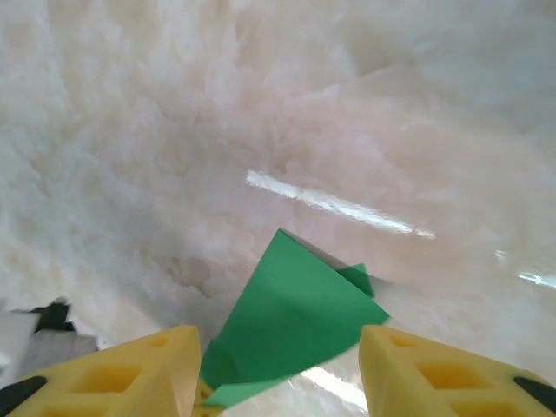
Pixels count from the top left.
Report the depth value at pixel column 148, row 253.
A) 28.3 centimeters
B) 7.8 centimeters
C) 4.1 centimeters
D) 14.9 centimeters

A) 28.3 centimeters

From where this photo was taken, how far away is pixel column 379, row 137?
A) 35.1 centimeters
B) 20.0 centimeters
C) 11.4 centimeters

B) 20.0 centimeters

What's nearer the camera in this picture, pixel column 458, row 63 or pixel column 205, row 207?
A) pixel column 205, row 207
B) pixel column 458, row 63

B) pixel column 458, row 63

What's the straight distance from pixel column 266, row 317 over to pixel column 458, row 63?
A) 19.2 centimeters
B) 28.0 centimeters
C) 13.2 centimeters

A) 19.2 centimeters

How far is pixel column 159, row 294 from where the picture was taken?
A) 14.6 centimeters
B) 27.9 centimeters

B) 27.9 centimeters

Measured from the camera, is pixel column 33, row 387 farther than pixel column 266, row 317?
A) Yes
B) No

B) No

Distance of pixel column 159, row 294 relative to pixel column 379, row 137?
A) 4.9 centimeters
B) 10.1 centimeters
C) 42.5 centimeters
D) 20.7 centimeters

D) 20.7 centimeters

